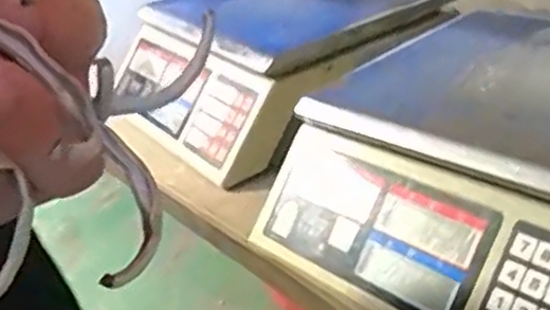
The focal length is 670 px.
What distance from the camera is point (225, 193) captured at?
57.2cm

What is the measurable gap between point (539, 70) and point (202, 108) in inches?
11.94

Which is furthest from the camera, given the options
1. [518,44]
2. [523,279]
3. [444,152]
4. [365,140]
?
[518,44]

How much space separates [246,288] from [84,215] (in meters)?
0.311

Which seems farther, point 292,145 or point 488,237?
point 292,145

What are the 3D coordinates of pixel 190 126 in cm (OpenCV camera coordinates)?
(-7.7, -2.6, 63.3)

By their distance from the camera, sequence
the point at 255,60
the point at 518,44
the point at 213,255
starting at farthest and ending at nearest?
the point at 213,255 → the point at 255,60 → the point at 518,44

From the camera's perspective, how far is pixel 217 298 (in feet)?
2.531

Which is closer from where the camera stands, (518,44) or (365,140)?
(365,140)

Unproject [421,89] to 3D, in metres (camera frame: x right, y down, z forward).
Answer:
(0.110, -0.049, 0.494)

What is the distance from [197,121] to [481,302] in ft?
1.131

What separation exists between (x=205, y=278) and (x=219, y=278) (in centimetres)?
2.1

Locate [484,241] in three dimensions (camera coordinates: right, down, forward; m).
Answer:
(0.119, 0.049, 0.370)

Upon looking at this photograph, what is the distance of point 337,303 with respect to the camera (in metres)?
0.435

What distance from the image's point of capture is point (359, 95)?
0.503m

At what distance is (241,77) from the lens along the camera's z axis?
0.597 meters

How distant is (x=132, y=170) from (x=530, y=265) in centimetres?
24.1

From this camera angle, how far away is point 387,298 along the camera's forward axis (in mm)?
404

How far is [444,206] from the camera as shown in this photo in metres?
0.398

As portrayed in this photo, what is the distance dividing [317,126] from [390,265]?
4.73 inches

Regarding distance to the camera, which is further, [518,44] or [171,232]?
[171,232]

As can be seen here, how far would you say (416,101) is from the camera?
480mm

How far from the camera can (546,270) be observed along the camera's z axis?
1.115 feet
